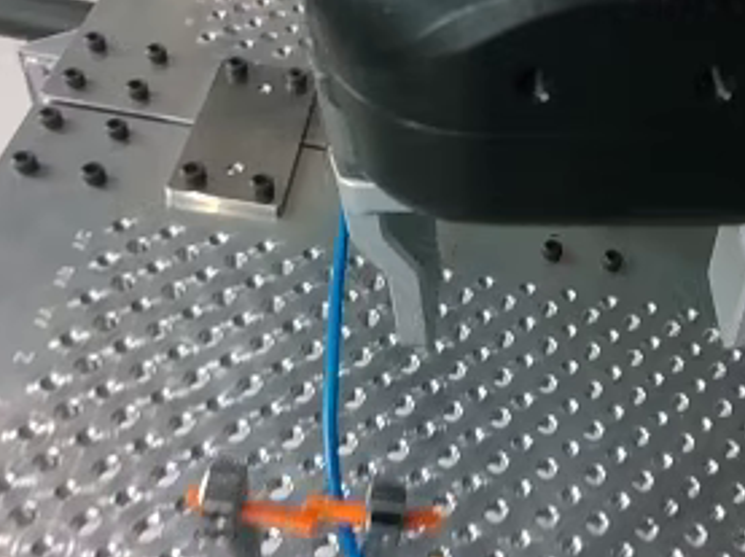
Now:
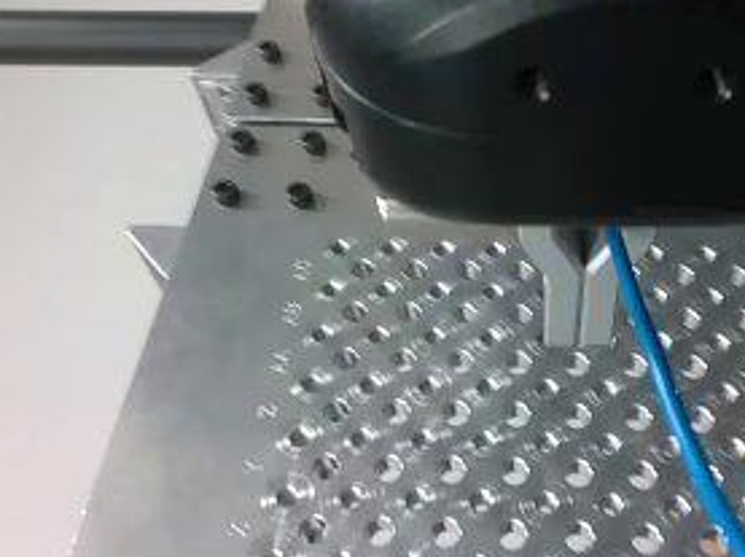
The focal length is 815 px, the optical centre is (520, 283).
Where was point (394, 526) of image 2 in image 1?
[118, 465]
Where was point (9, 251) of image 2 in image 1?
out of view
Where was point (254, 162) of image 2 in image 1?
[58, 138]
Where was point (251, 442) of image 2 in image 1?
[2, 383]
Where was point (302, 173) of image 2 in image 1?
[101, 155]
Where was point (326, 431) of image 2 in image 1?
[74, 381]
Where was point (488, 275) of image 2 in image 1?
[253, 268]
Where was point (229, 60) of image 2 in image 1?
[55, 43]
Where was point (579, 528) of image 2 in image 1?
[281, 482]
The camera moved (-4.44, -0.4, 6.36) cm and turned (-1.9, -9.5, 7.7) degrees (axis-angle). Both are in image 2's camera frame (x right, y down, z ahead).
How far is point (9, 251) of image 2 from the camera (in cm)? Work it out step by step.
Same point in image 1: out of view, so can't triangulate
Depth by eye ≈ 35.7 cm
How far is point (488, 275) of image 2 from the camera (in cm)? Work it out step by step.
Same point in image 1: (253, 268)
Lens distortion: small
Without the rotation = (253, 268) rotated by (1.9, 9.5, -7.7) degrees = (394, 268)
Shift in x = 394 - 488 = -94 px
Pixels from centre = 394 - 520 = -126 px
Depth = (focal length * move right - pixels from centre * move ahead) / shift = (815 * (-4.44) - (-126) * 6.36) / (-94) = (-3618.6 - (-801.36)) / (-94) = -2817.24 / (-94) = 30.0 cm
